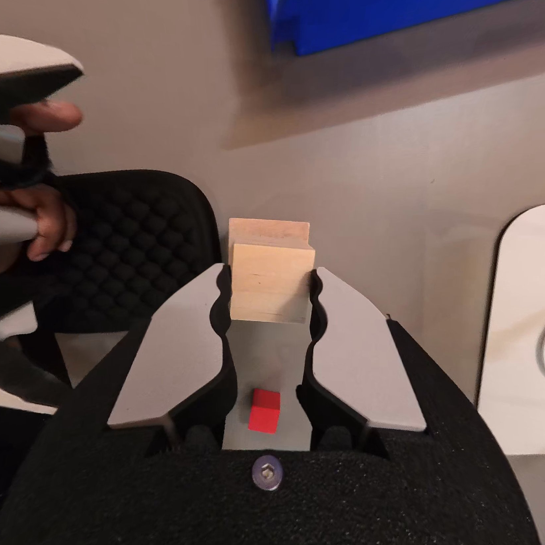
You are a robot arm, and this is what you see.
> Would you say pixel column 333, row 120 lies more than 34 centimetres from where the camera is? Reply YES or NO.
NO
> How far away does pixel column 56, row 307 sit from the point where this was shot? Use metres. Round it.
about 0.22 metres
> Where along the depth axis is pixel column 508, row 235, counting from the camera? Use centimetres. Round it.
about 21 centimetres
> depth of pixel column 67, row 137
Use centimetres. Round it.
about 21 centimetres
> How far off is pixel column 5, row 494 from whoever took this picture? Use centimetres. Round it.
about 27 centimetres
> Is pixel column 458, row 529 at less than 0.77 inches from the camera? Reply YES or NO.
NO
